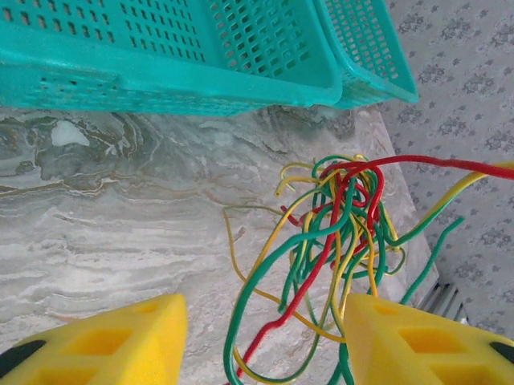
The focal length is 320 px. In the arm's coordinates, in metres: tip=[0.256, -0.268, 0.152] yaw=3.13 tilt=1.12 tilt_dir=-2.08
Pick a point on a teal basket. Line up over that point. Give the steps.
Teal basket: at (143, 60)
Where the gripper would land: (99, 329)
Error right in the image: about -0.042 m (measured parallel to the ground, though from here the point appears right of the landing spot)
Error up in the image: about 0.095 m
Image right, in the arm's axes = (cos(yaw), sin(yaw)) = (cos(3.13), sin(3.13)) = (-1.000, 0.012)
Image up, in the arm's axes = (-sin(yaw), cos(yaw)) = (-0.012, -1.000)
Move = error right * image right + error up * image up = -0.042 * (-1.000, 0.012) + 0.095 * (-0.012, -1.000) = (0.041, -0.096) m
Goal = tip + move = (0.256, -0.268) + (0.041, -0.096) = (0.297, -0.364) m
Length of the move = sqrt(0.041^2 + (-0.096)^2) = 0.104 m
Lined up before the move (within 0.02 m)? 0.104 >= 0.02, so no
